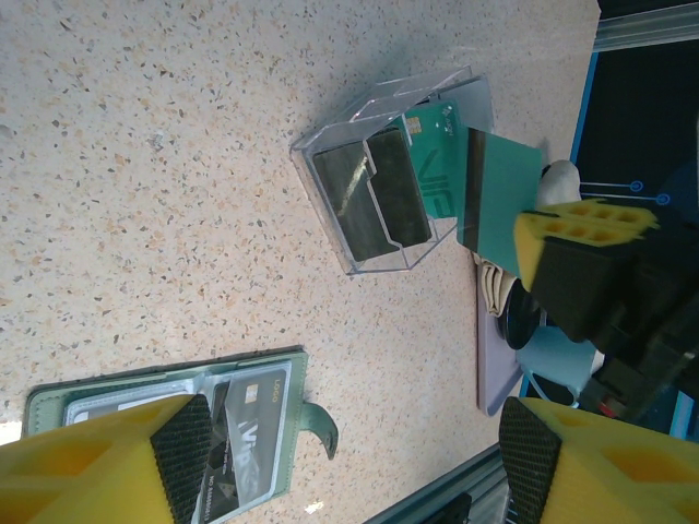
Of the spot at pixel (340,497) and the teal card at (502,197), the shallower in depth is the teal card at (502,197).
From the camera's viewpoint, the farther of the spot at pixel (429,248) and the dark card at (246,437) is the spot at pixel (429,248).
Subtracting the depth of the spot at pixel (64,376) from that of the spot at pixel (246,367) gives 6.8cm.
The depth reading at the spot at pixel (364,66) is 29.4cm.
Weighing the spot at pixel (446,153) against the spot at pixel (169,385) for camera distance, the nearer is the spot at pixel (169,385).
